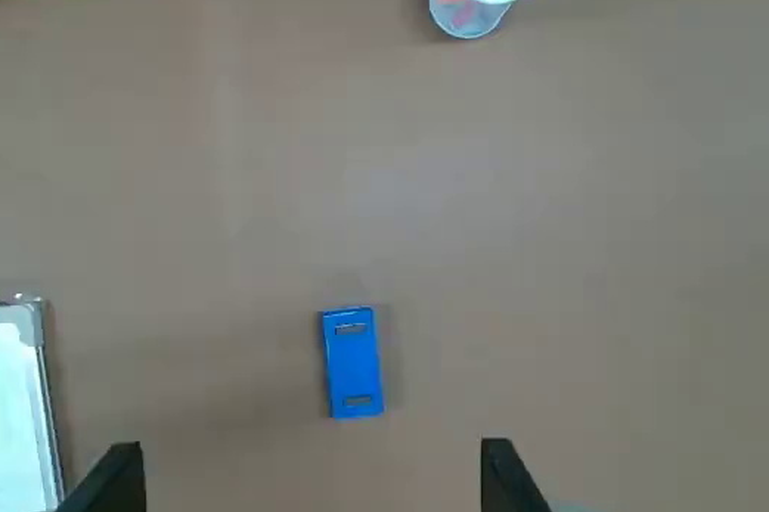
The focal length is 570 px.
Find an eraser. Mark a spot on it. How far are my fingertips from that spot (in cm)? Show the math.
Where the fingertips would meet: at (317, 443), depth ≈ 15.6 cm
Eraser: at (352, 365), depth ≈ 57.1 cm
Ahead = object depth - fingertip depth = 57.1 - 15.6 = 41.5 cm
Right of the fingertips ≈ 1.2 cm
Down from the fingertips ≈ 6.7 cm
Total distance = √(ahead² + right² + down²) = √(41.5² + 1.2² + 6.7²) = 42.1 cm
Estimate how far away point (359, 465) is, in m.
0.602
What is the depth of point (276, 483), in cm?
60.0
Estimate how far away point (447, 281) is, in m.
0.607
